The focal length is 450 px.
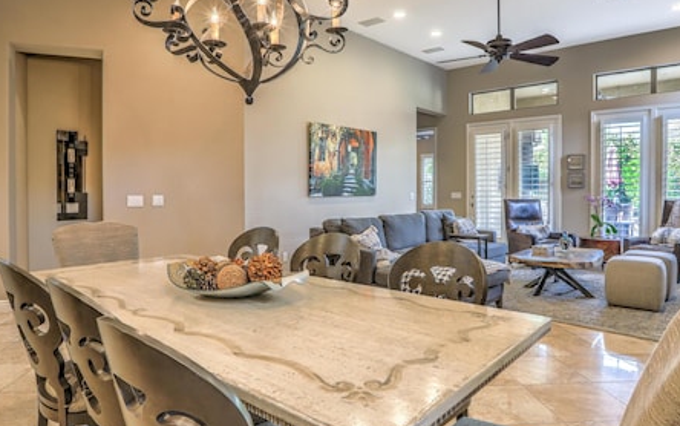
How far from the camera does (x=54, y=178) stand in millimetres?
4667

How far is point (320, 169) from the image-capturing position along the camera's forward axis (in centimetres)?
604

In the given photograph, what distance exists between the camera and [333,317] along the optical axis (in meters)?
1.58

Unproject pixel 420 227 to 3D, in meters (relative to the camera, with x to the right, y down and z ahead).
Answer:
(1.11, 0.19, 6.37)

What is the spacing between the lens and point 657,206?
682cm

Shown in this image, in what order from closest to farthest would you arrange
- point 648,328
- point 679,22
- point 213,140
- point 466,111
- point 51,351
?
point 51,351 → point 648,328 → point 213,140 → point 679,22 → point 466,111

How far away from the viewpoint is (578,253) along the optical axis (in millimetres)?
5172

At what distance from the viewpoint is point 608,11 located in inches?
229

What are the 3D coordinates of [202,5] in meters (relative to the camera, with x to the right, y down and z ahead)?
(-1.49, -2.25, 4.72)

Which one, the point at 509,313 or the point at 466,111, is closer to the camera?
the point at 509,313

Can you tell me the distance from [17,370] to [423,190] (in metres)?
7.82

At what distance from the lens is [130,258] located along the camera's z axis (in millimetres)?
3068

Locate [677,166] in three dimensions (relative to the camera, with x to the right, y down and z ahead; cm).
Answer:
(481, -68, 663)

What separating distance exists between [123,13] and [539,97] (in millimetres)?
6607

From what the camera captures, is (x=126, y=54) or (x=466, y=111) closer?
(x=126, y=54)

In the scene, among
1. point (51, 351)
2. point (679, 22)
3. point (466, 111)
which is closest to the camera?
point (51, 351)

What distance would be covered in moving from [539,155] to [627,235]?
1781mm

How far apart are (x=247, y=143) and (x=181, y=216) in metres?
1.11

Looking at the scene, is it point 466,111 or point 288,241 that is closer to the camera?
point 288,241

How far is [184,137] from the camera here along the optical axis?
186 inches

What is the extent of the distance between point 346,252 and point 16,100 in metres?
4.02

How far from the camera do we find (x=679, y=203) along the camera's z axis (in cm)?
622

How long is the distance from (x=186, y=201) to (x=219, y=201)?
0.36 metres
